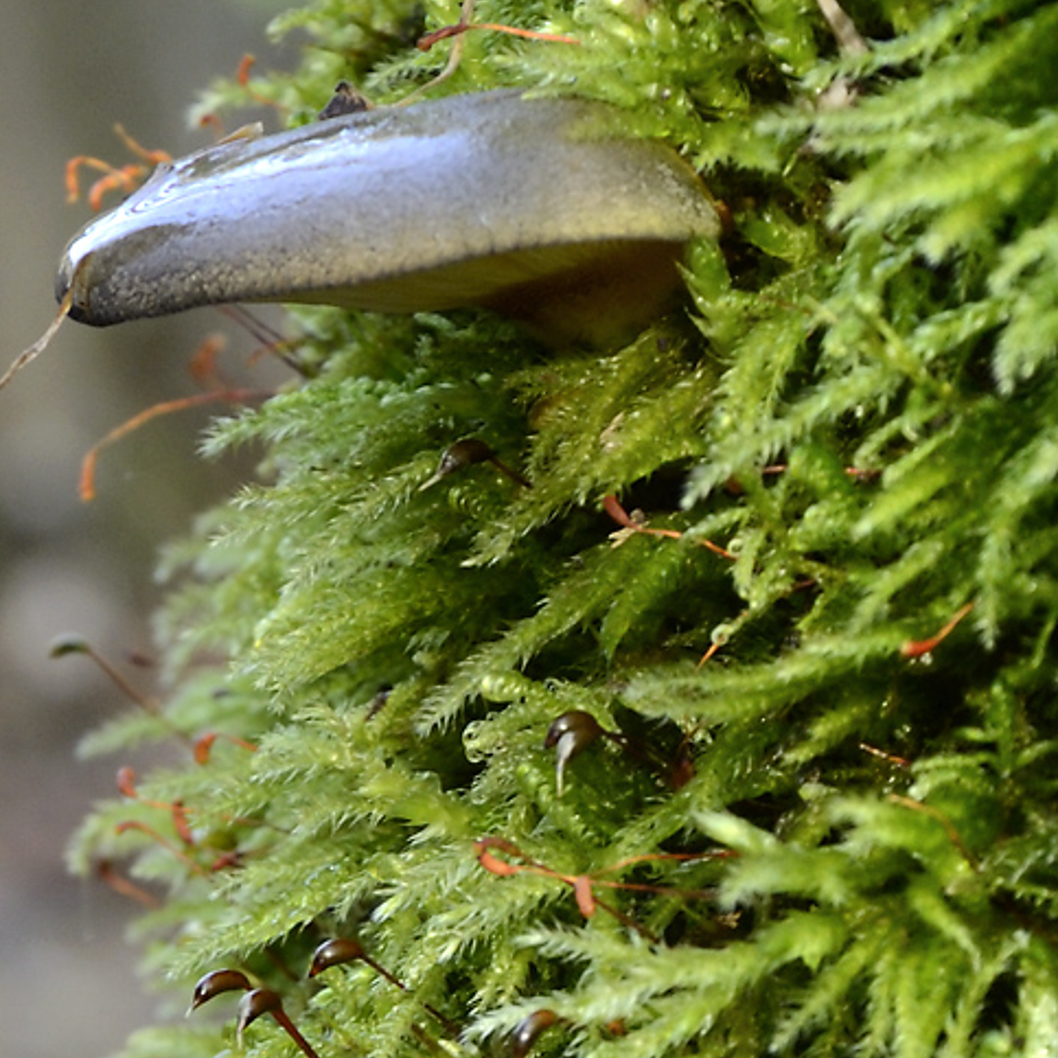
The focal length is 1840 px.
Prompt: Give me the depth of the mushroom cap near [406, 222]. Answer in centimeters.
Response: 7.8 centimeters

